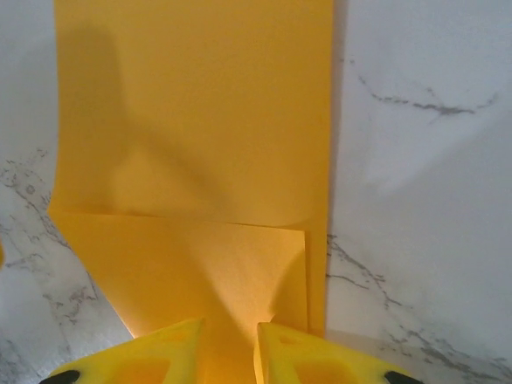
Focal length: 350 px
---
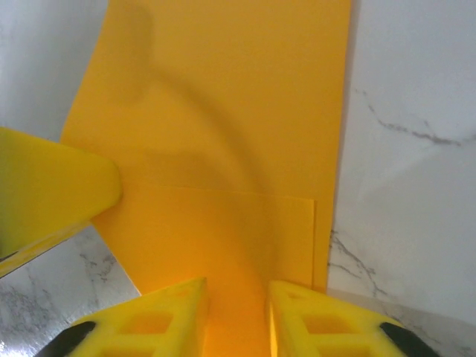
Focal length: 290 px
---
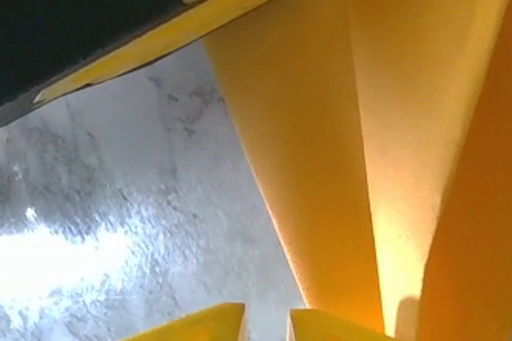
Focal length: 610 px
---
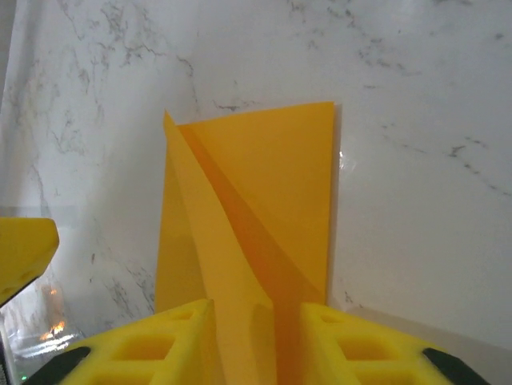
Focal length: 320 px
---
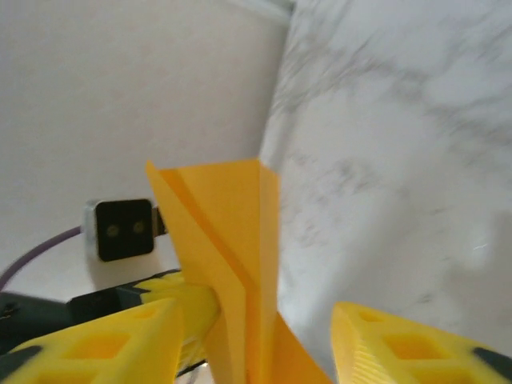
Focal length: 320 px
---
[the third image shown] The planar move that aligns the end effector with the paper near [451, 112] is 3 centimeters to the right and 3 centimeters up.
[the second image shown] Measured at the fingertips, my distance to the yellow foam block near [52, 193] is 6 centimeters.
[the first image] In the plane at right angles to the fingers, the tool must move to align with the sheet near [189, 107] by 1 centimeter to the left and 6 centimeters up.
